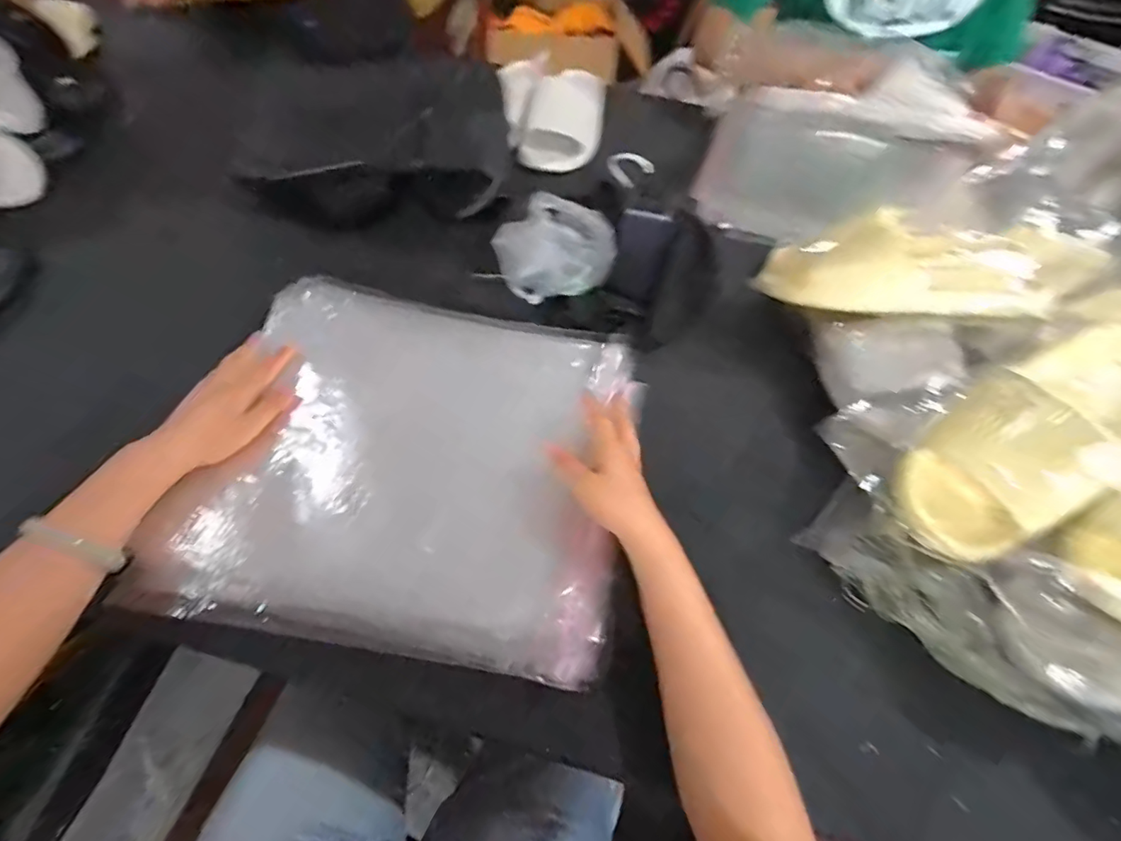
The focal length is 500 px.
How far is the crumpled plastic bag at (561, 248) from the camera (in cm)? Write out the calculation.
Endpoints: (490, 244), (616, 244)
Actual size ~ 14.4 cm
Size in the image = 616 - 490 = 126 px
Depth = focal length * actual size / size in the image = 500 * 14.4 / 126 = 57.1 cm
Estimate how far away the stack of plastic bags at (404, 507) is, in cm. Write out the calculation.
Endpoints: (130, 541), (608, 629)
Actual size ~ 45.1 cm
Size in the image = sqrt((608 - 130)**2 + (629 - 541)**2) = 486 px
Depth = focal length * actual size / size in the image = 500 * 45.1 / 486 = 46.4 cm
